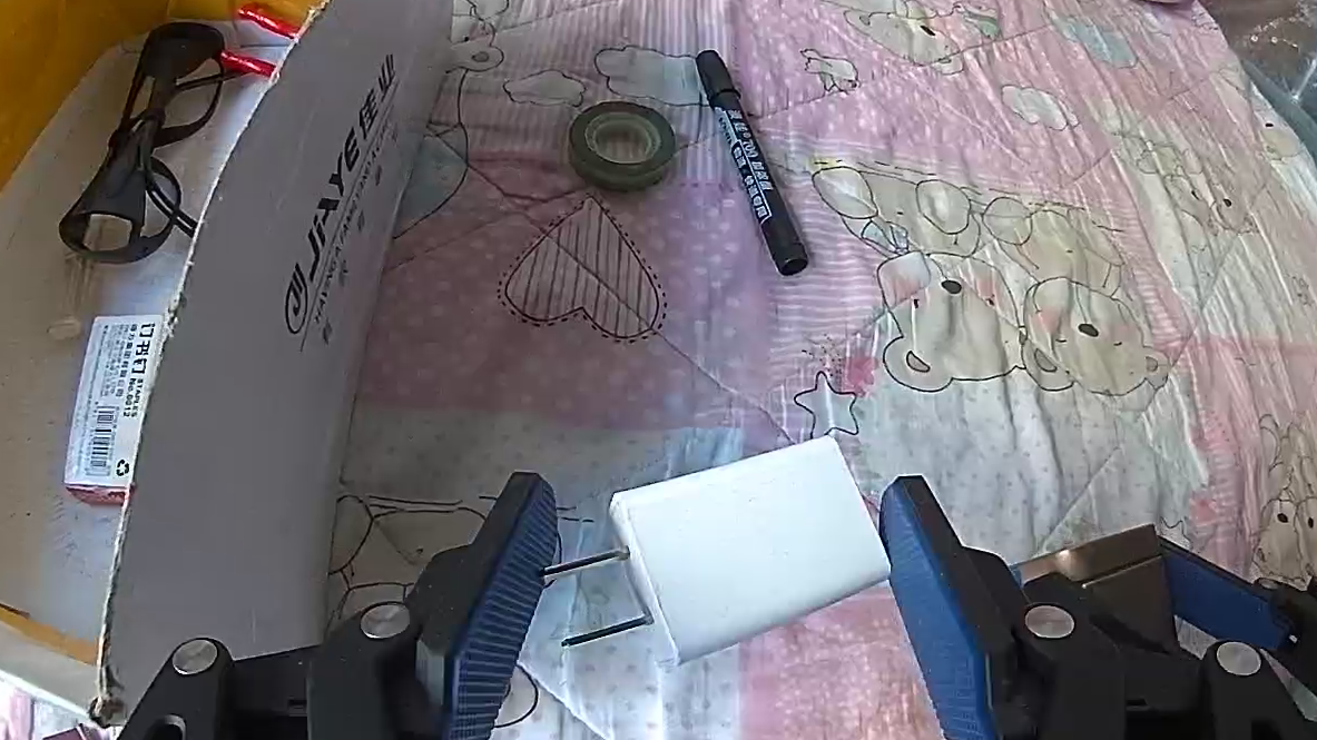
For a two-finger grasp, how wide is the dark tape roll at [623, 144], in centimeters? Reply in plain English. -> For the dark tape roll at [623, 144], the width is 4.9 centimeters.
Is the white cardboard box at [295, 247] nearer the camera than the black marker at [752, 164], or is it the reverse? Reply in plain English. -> In the depth comparison of the white cardboard box at [295, 247] and the black marker at [752, 164], the closer one is the white cardboard box.
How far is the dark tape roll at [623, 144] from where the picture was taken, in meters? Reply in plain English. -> The dark tape roll at [623, 144] has a depth from the camera of 0.303 meters.
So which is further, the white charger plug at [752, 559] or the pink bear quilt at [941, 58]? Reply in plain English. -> Looking at the white charger plug at [752, 559] and the pink bear quilt at [941, 58], the one further back is the pink bear quilt.
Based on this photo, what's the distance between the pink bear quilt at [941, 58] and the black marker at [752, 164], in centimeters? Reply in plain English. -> The direct distance between the pink bear quilt at [941, 58] and the black marker at [752, 164] works out to 20.3 centimeters.
